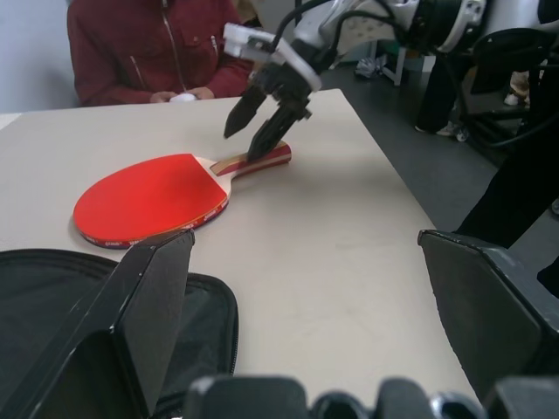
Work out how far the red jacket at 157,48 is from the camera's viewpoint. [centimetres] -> 84 centimetres from the camera.
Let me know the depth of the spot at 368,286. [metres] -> Roughly 0.28 metres from the viewpoint.
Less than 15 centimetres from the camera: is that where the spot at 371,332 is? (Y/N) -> N.
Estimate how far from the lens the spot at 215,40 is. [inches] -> It's about 35 inches away.
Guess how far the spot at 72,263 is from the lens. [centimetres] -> Maybe 30 centimetres.
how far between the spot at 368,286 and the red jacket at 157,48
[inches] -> Close to 32 inches.
